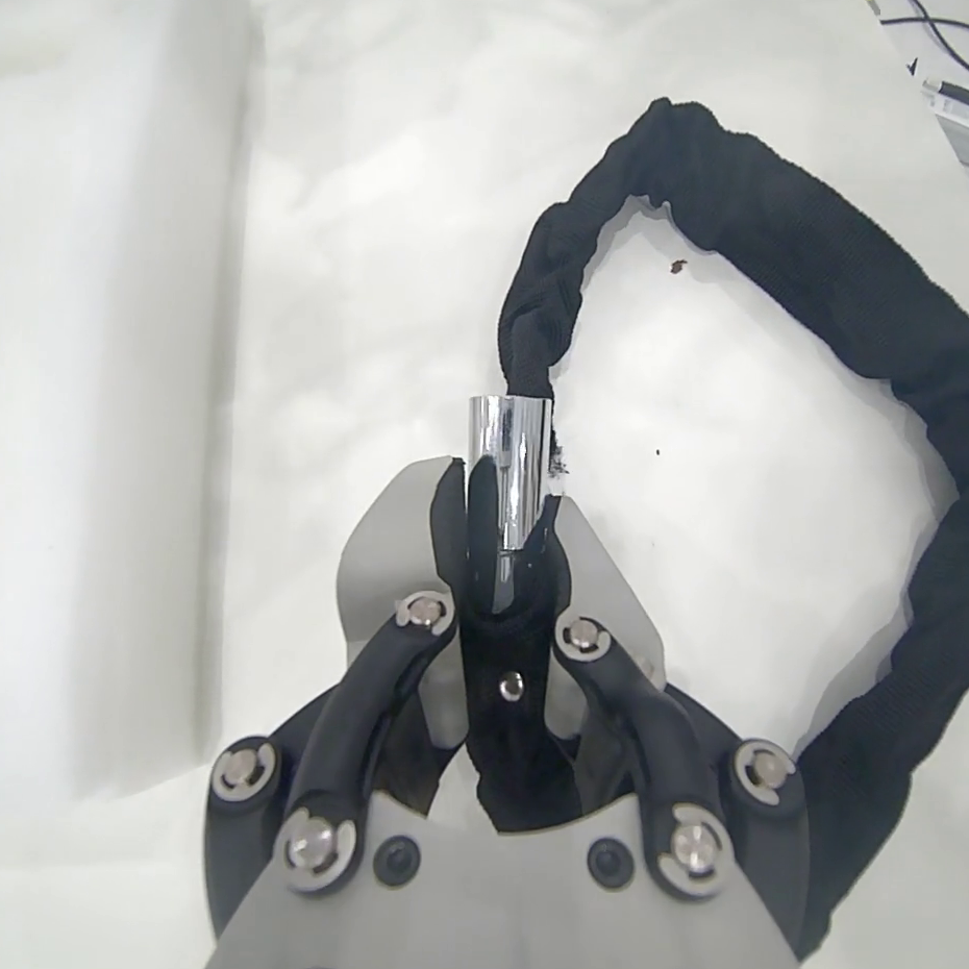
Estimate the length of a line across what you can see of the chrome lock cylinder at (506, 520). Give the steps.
Actual size ~ 4.9 cm
Endpoints: (503, 605), (511, 396)
Size in the image = sqrt((511 - 503)**2 + (605 - 396)**2) = 209 px
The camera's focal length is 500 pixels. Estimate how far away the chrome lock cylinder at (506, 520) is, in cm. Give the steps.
Distance from the camera = focal length * actual size / size in the image = 500 * 4.9 / 209 = 11.7 cm
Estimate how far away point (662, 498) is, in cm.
15.2
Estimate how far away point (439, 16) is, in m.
0.202
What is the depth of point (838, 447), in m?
0.155
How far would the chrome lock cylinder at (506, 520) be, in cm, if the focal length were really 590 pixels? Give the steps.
Distance from the camera = focal length * actual size / size in the image = 590 * 4.9 / 209 = 13.8 cm
